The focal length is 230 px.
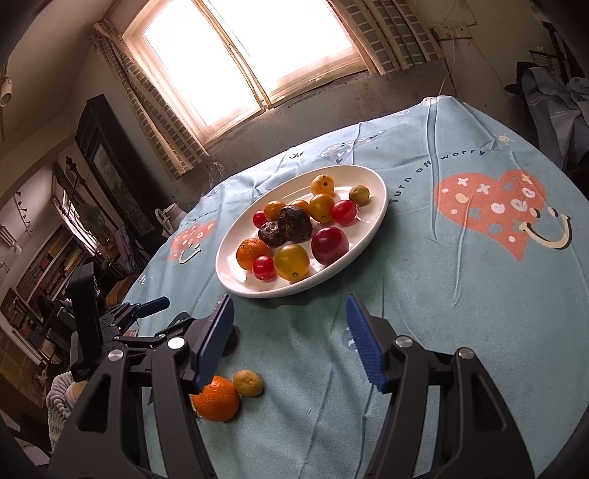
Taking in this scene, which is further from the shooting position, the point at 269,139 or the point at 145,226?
the point at 145,226

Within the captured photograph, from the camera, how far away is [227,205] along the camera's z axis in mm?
533

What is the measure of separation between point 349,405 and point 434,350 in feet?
0.231

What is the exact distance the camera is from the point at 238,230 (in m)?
0.378

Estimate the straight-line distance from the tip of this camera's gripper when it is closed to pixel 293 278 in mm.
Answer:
99

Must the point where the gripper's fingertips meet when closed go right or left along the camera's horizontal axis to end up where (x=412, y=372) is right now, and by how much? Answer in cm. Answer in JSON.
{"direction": "right", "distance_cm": 3.8}

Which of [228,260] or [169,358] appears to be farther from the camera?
[228,260]

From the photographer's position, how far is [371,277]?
0.200 m

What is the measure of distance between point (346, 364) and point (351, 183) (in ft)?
0.851

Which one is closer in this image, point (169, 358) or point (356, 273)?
point (169, 358)

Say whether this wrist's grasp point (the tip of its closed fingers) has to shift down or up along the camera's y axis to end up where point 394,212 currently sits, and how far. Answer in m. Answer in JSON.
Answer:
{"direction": "up", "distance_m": 0.069}

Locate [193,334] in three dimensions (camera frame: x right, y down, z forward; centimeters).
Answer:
(-4.1, 3.9, 8.3)

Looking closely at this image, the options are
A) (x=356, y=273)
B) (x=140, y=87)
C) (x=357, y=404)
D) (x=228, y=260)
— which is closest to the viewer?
(x=357, y=404)

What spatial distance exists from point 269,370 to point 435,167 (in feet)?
1.032

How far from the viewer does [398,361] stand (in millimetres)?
67

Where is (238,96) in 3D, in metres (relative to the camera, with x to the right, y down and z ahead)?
(-0.287, -0.775, 1.017)

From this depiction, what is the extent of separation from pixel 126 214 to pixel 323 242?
2043 millimetres

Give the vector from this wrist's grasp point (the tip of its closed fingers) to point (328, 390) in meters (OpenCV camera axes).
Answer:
(0.027, 0.076, 0.013)

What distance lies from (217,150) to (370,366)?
1400mm

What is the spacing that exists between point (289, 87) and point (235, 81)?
1.007 feet

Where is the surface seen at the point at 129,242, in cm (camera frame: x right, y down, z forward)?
(-147.0, 1.8, 167.2)

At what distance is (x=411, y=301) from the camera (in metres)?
0.158

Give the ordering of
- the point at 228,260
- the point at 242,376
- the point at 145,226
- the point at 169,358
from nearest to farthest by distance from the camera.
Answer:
1. the point at 169,358
2. the point at 242,376
3. the point at 228,260
4. the point at 145,226

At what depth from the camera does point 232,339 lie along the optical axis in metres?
0.234

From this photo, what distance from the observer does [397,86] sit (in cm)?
76.4

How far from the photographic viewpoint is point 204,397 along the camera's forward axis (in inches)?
5.82

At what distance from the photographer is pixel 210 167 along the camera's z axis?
127.6cm
